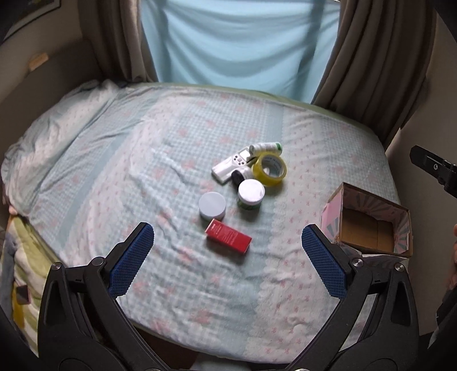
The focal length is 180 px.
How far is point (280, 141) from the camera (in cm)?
63.4
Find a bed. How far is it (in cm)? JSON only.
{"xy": [142, 160], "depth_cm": 56.1}
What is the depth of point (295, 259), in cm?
39.3
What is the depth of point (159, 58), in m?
0.995
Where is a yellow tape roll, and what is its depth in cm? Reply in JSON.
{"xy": [271, 169], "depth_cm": 55.9}
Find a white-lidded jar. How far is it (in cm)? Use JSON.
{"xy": [212, 204], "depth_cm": 45.0}
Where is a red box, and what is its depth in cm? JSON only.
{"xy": [228, 236], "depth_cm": 39.4}
